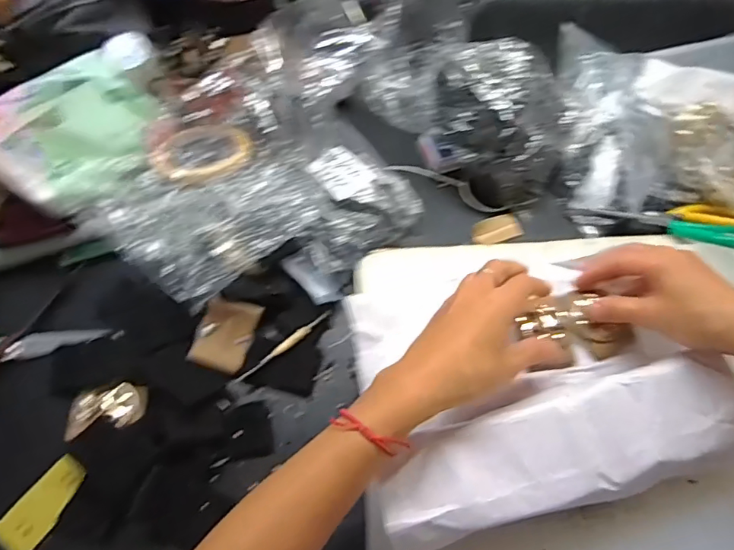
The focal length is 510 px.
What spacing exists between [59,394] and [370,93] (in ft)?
1.392

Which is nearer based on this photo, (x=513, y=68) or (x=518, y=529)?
(x=518, y=529)

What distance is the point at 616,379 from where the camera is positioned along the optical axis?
32.8 cm

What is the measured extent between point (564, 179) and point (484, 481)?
0.333 metres

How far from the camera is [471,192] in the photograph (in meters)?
0.530

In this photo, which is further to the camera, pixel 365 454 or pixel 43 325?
pixel 43 325

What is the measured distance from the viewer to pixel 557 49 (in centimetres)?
56.9

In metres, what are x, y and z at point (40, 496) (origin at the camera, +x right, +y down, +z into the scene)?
(-0.249, 0.172, 0.415)

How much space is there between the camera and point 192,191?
0.495 metres

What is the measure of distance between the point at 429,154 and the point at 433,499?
35.6 centimetres

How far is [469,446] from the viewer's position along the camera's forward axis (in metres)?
0.310

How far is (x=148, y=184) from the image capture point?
50.0cm

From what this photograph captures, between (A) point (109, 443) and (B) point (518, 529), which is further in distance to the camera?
(A) point (109, 443)

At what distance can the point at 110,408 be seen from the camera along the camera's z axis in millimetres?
437

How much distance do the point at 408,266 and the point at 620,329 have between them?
0.187m

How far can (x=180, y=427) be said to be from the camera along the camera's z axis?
414 millimetres

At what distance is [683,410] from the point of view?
0.315 metres

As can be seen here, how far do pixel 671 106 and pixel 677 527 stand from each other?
405 millimetres

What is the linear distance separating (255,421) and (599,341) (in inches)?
11.43

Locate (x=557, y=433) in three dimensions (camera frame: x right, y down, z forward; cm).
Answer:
(12.3, 10.2, 31.1)

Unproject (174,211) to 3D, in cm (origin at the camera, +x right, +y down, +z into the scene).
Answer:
(-16.7, -5.5, 47.6)

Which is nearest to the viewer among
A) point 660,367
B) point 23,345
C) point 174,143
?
point 660,367

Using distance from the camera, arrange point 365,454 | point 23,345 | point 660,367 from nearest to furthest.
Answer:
point 365,454, point 660,367, point 23,345
